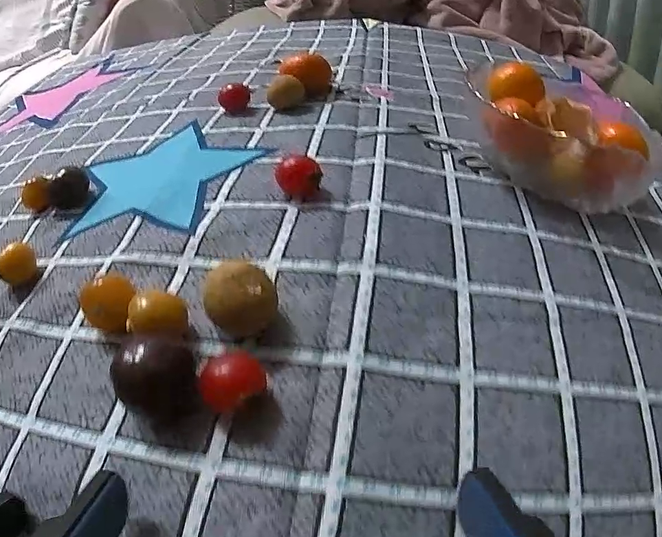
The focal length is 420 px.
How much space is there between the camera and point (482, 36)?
0.69 m

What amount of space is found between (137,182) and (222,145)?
0.186ft

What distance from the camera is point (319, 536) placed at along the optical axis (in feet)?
0.32

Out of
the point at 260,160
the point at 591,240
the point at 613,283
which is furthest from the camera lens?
the point at 260,160

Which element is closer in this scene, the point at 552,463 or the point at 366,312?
the point at 552,463

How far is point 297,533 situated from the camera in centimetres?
9.8

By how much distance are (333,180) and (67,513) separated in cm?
18.8

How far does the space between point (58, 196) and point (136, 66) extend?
0.31 meters

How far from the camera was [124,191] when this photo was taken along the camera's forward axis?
223 mm

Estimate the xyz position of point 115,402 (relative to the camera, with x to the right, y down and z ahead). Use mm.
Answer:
(-75, 44, 128)

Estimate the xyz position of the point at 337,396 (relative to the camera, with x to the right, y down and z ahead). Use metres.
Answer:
(0.002, 0.040, 0.129)

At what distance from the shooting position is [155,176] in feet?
0.76

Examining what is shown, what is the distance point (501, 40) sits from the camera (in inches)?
26.43

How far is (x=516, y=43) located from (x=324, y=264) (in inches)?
29.36

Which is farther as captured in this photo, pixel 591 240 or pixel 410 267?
pixel 591 240

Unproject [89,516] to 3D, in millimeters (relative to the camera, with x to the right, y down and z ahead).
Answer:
(-55, 54, 72)

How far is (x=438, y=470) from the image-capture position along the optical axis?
112mm

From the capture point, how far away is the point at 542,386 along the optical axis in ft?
0.43

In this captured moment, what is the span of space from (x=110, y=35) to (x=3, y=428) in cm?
96.1

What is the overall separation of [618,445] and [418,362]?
81 millimetres

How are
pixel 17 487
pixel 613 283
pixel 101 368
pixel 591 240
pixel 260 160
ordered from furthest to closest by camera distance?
1. pixel 260 160
2. pixel 591 240
3. pixel 613 283
4. pixel 101 368
5. pixel 17 487

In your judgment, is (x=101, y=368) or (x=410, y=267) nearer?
(x=101, y=368)

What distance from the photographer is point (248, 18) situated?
31.02 inches
